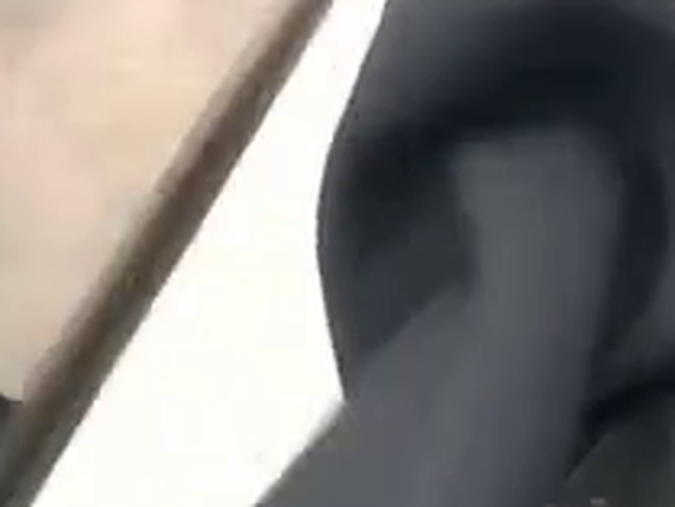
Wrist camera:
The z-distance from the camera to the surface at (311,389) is 9.0 inches.
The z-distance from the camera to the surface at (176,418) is 9.2 inches.
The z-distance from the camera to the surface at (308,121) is 11.4 inches.
